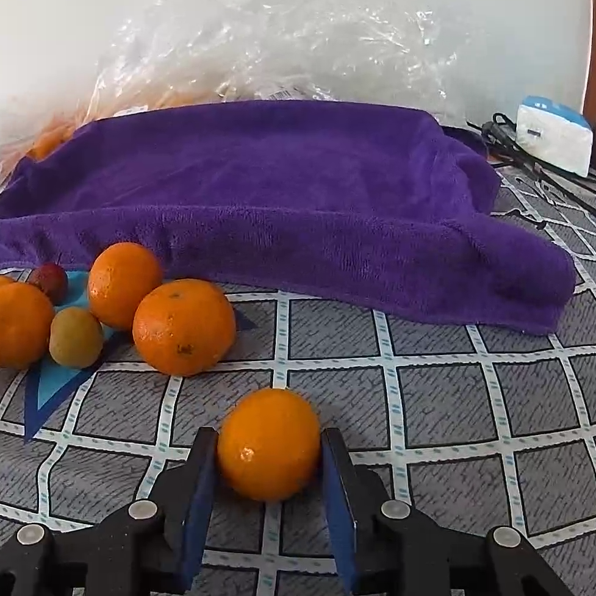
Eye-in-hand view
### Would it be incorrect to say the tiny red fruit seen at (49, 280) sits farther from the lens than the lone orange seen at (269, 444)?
No.

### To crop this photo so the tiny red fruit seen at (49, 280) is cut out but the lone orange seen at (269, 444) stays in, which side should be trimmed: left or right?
Left.

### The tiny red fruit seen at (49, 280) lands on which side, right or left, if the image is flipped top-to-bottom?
Left.

